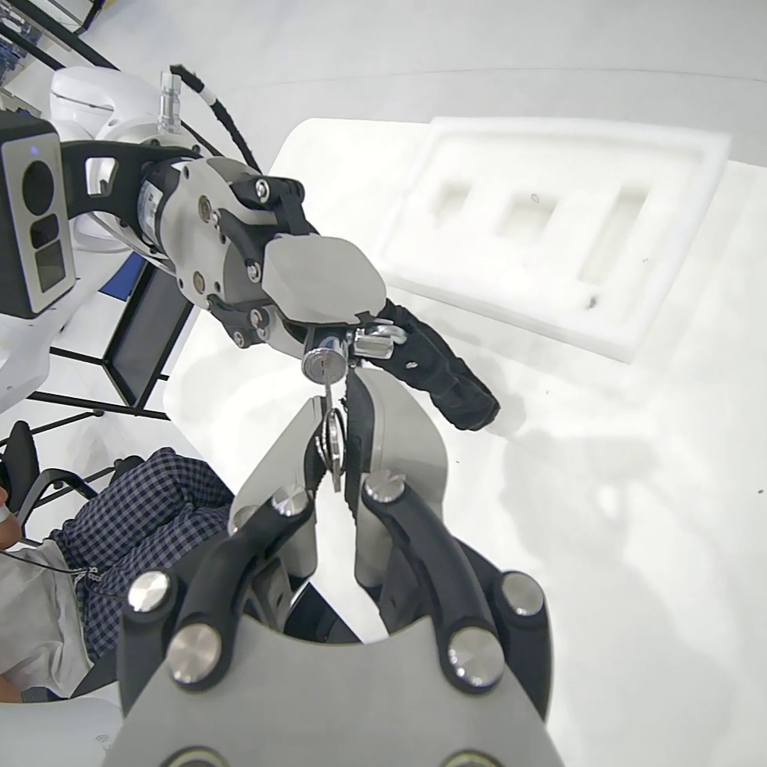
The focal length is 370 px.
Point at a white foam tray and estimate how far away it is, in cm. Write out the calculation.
Location: (562, 230)
Endpoints: (511, 323), (577, 119)
Span in the image = √((577 - 511)² + (323 - 119)²) = 214 px
True span ≈ 21.6 cm
Depth = focal length × true span / span in the image = 370 × 21.6 / 214 = 37.3 cm
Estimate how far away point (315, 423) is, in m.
0.115
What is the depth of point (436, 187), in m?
0.441
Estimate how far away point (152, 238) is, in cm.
21.0
